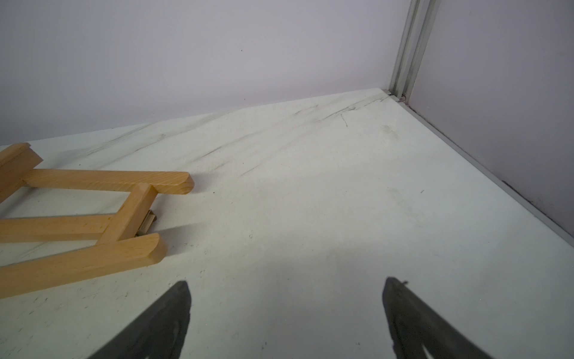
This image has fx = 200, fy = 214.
Tell me which way, left or right, the TCP should go for the easel located at [120, 252].

left

What's the remaining forward stroke to the easel located at [120, 252]? Round it.

5 centimetres

